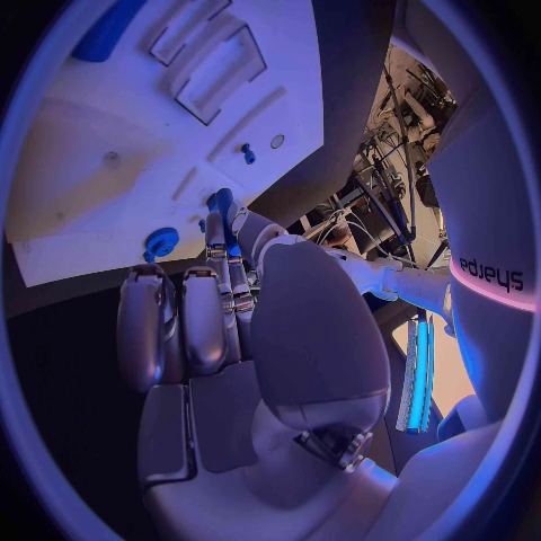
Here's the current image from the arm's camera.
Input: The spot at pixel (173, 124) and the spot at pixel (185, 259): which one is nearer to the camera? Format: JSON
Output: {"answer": "spot at pixel (173, 124)"}
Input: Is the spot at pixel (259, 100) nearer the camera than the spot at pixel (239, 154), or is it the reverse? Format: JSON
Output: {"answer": "spot at pixel (259, 100)"}
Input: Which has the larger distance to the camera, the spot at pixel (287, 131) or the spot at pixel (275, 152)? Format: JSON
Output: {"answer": "spot at pixel (275, 152)"}
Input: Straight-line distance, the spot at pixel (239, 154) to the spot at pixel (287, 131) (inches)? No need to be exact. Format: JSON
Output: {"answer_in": 3}
